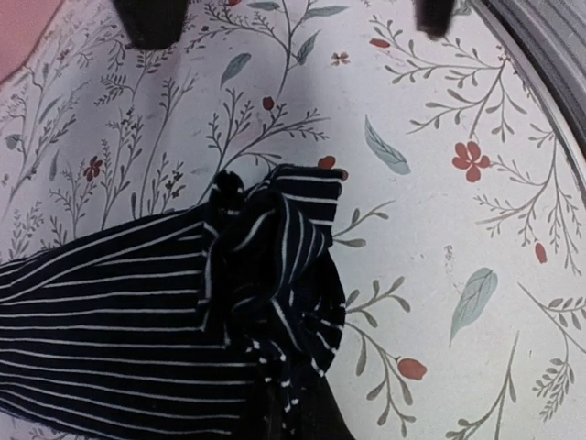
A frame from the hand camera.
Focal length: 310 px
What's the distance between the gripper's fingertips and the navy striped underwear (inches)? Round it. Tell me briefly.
About 2 inches.
